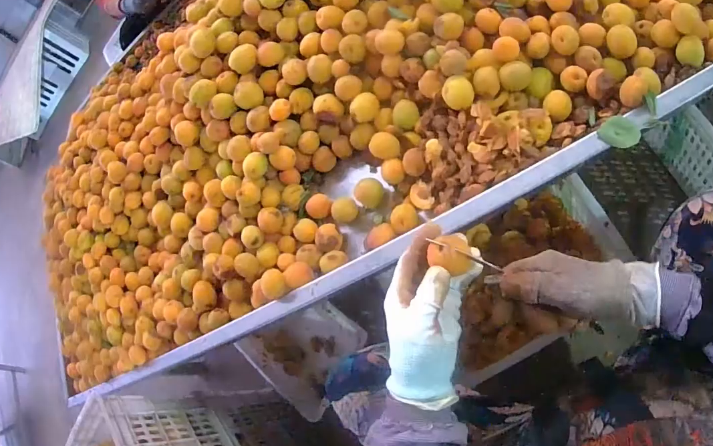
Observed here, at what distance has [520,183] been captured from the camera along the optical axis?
0.424m

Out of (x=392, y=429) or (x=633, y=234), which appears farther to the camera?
(x=633, y=234)

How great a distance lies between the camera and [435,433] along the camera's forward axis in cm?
32.8

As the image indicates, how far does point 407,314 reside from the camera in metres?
0.354

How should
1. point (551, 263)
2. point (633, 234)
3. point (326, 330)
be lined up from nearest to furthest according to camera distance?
point (551, 263) → point (633, 234) → point (326, 330)

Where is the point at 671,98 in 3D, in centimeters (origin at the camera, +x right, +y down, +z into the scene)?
(35.9, -14.1, 35.3)

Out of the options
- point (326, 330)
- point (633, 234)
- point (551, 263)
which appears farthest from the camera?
point (326, 330)

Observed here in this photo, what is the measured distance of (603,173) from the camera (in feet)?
2.562

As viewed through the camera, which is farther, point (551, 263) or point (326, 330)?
point (326, 330)

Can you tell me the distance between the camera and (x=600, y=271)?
29.6 centimetres

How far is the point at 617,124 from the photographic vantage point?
375 millimetres

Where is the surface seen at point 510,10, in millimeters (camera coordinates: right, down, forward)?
(202, -289, 474)

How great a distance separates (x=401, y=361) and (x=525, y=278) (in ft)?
0.423

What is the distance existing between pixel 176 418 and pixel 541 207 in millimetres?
850

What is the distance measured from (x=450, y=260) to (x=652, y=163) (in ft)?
2.331

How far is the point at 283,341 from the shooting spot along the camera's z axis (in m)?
1.049

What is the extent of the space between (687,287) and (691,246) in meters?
0.095

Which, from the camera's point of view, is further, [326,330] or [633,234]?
[326,330]

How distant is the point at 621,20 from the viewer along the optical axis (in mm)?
393

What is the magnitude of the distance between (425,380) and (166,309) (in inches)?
20.29

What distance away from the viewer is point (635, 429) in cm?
26.1

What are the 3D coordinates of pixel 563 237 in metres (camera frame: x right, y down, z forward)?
(0.371, 0.031, 0.673)

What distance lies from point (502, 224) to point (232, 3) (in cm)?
65.0
